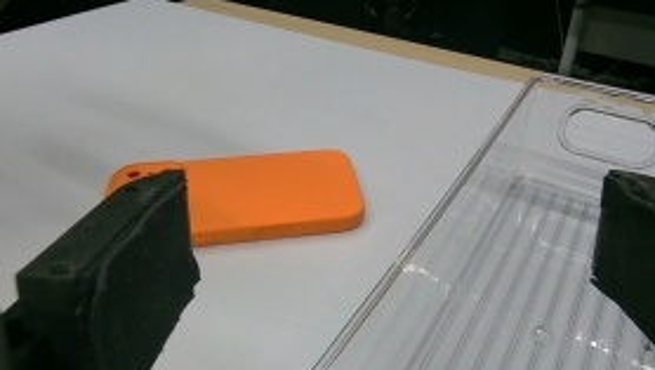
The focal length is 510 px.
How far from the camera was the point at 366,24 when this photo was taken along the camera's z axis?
5.801ft

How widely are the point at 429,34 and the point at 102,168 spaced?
6.440 ft

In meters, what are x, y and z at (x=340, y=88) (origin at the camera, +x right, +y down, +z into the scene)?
(0.012, -0.087, 0.455)

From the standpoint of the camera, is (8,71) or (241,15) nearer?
(8,71)

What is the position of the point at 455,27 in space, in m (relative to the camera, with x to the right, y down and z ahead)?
(0.497, -0.611, 1.937)

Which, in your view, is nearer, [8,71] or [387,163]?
[387,163]

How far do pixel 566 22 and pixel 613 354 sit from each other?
5.973 feet

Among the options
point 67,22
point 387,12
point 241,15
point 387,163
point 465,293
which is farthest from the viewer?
point 387,12

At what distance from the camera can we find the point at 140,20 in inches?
23.92

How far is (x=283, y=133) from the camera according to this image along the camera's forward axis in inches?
15.36

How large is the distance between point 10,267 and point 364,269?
0.185 m

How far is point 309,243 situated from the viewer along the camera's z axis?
0.945 ft

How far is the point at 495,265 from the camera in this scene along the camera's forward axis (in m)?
0.269

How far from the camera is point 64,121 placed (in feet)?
1.331

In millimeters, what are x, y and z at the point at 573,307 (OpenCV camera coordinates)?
(119, 59, 244)

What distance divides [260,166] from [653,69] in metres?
1.912

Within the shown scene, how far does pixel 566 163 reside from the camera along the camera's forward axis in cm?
31.7

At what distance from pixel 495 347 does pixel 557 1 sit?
5.859 feet

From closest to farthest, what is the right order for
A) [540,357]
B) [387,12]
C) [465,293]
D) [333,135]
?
[540,357] → [465,293] → [333,135] → [387,12]

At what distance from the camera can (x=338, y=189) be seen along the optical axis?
0.309 meters

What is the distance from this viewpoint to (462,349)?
0.743 ft

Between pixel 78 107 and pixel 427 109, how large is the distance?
287 mm

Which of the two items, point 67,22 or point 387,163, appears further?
point 67,22
